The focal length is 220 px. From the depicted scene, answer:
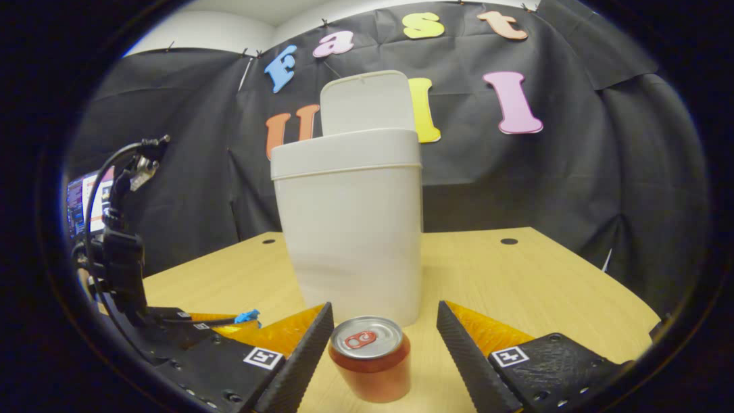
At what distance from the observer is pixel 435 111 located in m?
0.662

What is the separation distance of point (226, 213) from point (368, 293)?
41.86 inches

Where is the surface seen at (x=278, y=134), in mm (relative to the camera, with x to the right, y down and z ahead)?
(-428, -389, 921)

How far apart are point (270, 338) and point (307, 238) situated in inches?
7.35

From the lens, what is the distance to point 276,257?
59.3cm

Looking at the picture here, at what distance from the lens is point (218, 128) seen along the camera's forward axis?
93.3cm

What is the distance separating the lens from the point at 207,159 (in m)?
0.892

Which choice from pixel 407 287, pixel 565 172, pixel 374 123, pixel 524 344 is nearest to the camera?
pixel 524 344

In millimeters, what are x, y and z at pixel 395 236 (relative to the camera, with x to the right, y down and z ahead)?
(33, 39, 247)

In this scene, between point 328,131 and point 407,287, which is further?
point 328,131

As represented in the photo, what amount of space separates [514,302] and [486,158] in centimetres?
52.8

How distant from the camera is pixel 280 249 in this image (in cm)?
67.5

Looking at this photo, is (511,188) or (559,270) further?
(511,188)

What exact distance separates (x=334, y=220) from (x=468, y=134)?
1.976 ft

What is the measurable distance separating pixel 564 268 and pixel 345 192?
0.477 metres

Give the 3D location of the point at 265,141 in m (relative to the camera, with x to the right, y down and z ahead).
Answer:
(-0.509, -0.367, 0.948)

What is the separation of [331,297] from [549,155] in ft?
2.583

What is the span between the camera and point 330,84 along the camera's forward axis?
0.393m

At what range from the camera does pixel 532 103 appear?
1.626ft

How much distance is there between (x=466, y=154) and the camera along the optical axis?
2.091 feet

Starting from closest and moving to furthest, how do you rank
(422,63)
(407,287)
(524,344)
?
(524,344), (407,287), (422,63)

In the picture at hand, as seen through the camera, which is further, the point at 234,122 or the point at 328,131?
the point at 234,122

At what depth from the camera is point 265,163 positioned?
3.125ft
